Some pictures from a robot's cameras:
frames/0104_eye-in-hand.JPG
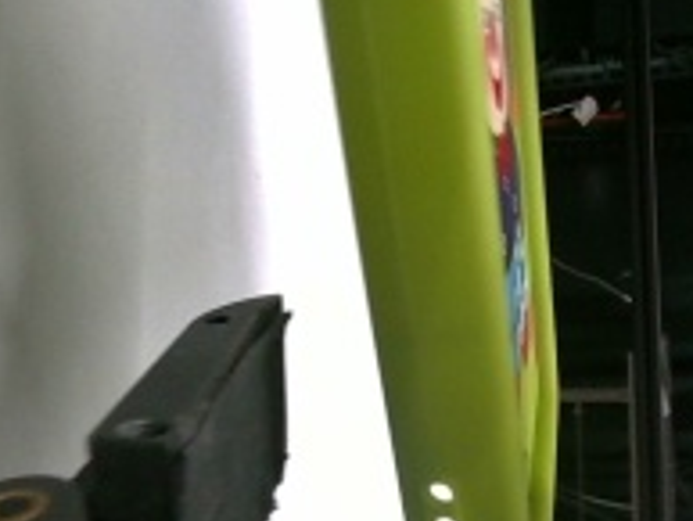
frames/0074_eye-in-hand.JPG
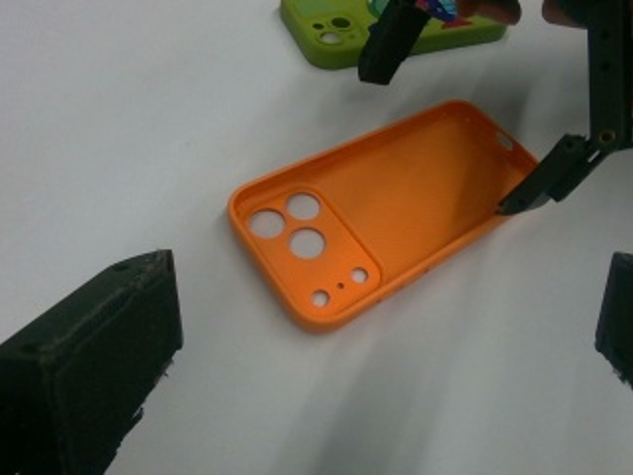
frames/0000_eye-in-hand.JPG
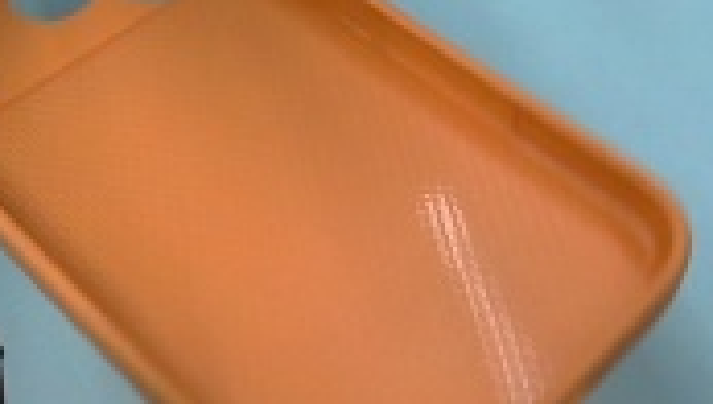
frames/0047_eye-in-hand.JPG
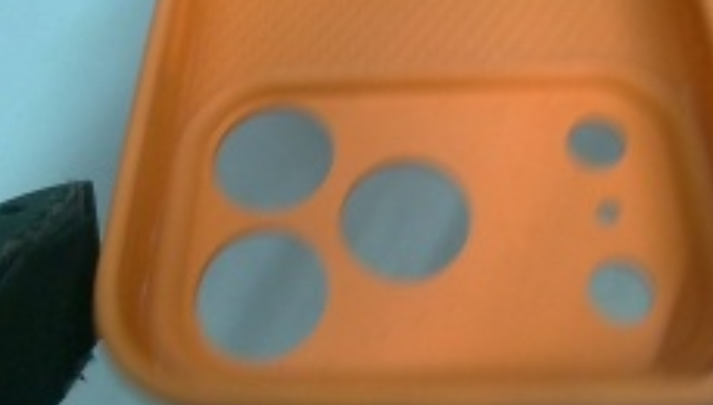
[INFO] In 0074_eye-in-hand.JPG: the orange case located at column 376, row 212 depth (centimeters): 20.4
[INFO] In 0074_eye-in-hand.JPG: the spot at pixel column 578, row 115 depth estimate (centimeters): 25.6
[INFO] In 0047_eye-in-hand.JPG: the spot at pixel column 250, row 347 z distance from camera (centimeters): 17.3
